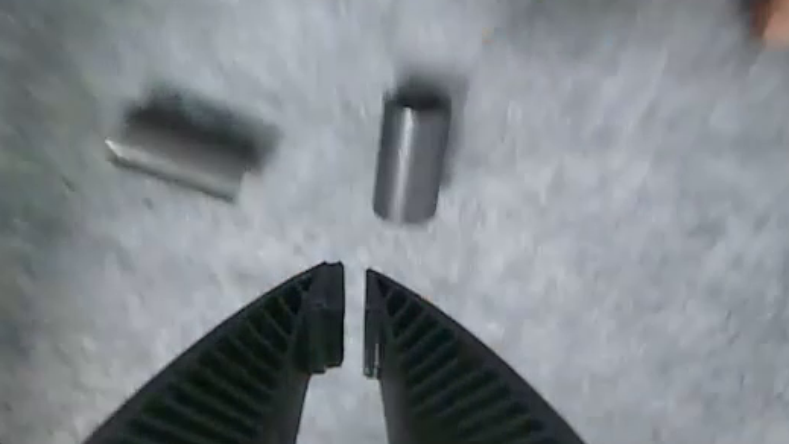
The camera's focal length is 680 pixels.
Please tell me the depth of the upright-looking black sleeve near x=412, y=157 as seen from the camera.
175mm
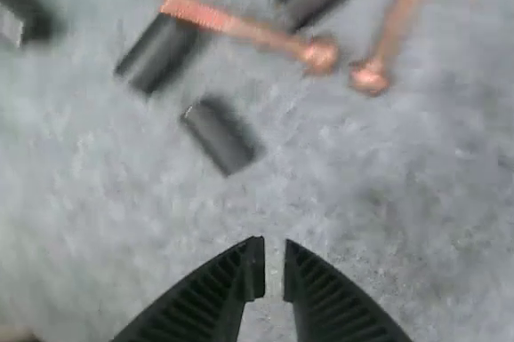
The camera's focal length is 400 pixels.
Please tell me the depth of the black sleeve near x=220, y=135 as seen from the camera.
186mm
